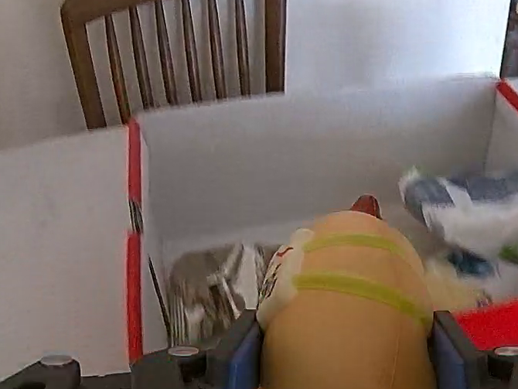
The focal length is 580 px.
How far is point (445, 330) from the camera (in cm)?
12.7
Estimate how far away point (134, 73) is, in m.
1.09
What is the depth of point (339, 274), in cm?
13.7
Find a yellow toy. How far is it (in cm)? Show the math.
Position in the image: (345, 313)
Opposite edges: (263, 347), (430, 328)
Size in the image = sqrt((430 - 263)^2 + (347 - 328)^2) = 168 px
True size: about 4.0 cm
Depth = focal length * true size / size in the image = 580 * 4.0 / 168 = 13.8 cm
